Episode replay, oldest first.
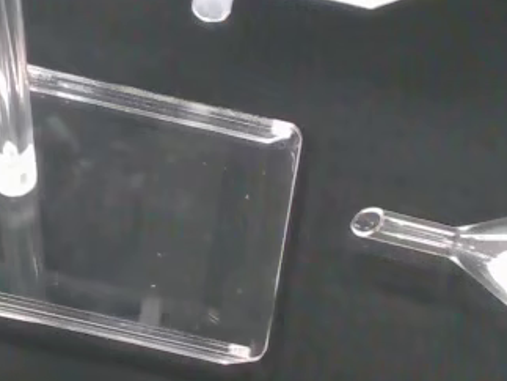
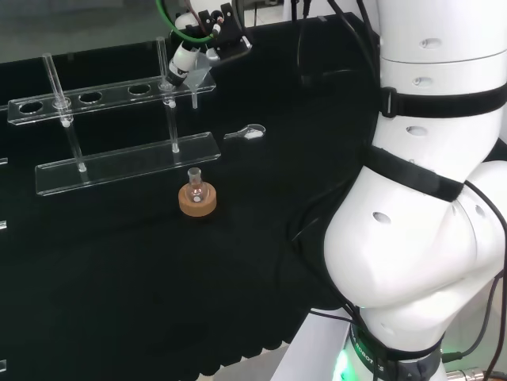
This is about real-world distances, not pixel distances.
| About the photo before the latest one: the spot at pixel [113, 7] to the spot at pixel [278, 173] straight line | 9.6 centimeters |
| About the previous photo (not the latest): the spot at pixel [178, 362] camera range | 32.0 centimeters |
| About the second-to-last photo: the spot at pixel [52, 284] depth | 32.5 centimeters |
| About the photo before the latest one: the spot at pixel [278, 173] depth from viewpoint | 36.0 centimeters |
